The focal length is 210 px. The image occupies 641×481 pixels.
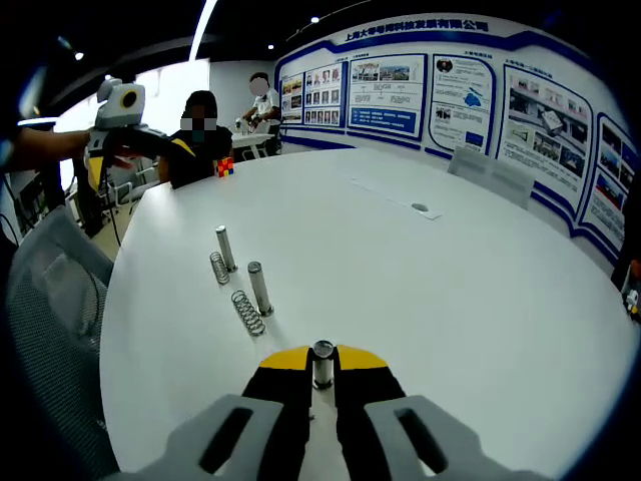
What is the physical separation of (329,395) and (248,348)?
7.8 centimetres

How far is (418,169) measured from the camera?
774 millimetres

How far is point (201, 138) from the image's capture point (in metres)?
0.754

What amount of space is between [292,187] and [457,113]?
1.981 m

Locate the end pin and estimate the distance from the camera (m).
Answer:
(321, 364), 0.112 m

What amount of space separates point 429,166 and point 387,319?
0.927 metres

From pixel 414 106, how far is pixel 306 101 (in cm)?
211.8

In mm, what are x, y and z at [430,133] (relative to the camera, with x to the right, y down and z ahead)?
(1092, -1176, 1751)

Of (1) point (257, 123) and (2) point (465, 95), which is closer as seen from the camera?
(2) point (465, 95)

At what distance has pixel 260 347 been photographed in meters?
0.161

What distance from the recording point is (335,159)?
2.614 feet

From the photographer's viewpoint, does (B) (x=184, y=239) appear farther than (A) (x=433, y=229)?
No

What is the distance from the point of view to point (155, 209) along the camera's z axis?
404 mm

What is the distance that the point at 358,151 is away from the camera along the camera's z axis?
3.353 ft

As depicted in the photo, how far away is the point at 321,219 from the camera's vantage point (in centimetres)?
35.5

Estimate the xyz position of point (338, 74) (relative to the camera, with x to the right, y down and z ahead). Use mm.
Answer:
(201, -2510, 2302)

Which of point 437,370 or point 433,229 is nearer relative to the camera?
point 437,370

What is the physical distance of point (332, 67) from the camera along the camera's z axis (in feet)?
7.605
